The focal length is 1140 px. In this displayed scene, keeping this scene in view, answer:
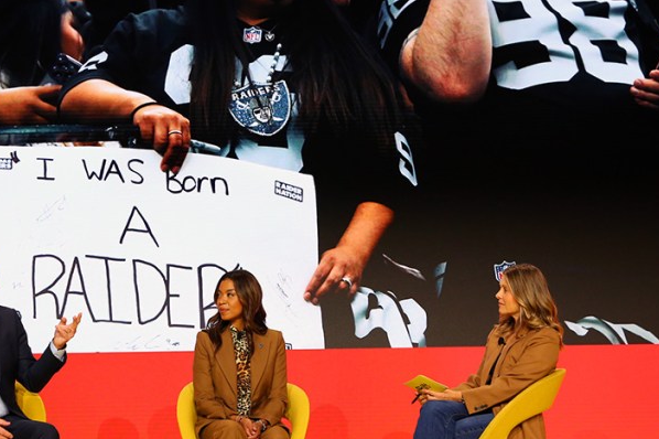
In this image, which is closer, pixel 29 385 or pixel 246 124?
pixel 29 385

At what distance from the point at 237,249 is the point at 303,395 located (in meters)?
0.90

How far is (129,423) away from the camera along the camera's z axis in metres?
4.74

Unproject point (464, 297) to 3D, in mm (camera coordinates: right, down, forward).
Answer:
(575, 332, 4875)

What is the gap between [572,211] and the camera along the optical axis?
4970 mm

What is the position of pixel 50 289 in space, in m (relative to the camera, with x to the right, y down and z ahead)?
(-1.19, 0.30, 4.80)

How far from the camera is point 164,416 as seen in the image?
4.76 meters

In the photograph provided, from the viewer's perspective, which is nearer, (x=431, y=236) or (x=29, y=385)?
(x=29, y=385)

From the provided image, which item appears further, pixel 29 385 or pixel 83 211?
pixel 83 211

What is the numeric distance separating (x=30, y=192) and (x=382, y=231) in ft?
5.00

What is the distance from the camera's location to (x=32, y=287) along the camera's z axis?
15.7ft

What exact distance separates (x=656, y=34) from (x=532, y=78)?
1.99 ft

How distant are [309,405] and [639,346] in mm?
1492

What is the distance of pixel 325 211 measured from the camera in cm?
489

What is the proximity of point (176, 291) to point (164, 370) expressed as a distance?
0.33 metres

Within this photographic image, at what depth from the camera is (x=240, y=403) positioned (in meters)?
4.13

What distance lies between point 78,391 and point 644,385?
7.82 feet

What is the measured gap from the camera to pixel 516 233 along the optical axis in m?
4.94

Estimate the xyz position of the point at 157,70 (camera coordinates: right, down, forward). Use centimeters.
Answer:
(-76, -66, 496)

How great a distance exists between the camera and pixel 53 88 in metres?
4.92

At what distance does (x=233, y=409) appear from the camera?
13.5 feet
